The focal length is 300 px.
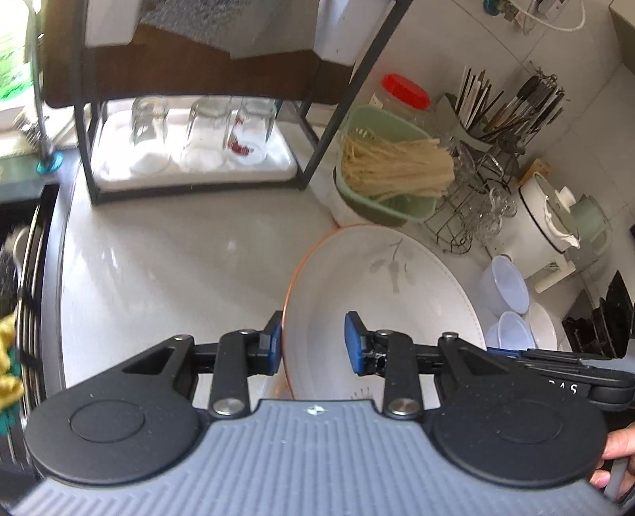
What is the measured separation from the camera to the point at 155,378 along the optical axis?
0.07 m

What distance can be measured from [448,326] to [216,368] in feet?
0.64

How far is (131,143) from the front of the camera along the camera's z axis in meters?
0.30

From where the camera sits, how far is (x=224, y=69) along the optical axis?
28.9 centimetres

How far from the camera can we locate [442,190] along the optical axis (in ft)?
1.11

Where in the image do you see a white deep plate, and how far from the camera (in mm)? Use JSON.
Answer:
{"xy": [380, 285], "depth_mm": 214}

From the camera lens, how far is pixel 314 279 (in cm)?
17.7

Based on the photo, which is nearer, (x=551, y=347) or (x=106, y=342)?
(x=106, y=342)

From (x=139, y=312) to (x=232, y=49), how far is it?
0.848ft

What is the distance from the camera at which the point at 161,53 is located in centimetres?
23.3

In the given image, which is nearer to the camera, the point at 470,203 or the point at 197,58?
the point at 197,58

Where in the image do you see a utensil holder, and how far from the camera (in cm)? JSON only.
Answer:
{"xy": [471, 141], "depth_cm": 52.9}

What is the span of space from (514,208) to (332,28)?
1.303 ft

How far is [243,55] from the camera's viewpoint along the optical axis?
23.3cm

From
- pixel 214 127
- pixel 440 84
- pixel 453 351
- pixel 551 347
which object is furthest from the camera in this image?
pixel 440 84

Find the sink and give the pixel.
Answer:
(23, 238)

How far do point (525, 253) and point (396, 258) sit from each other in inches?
17.30

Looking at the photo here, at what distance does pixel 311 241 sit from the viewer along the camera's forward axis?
376 millimetres

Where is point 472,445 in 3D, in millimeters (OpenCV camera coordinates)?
(30, 39, 43)

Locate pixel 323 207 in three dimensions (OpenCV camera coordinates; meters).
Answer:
(0.009, -0.060, 0.420)
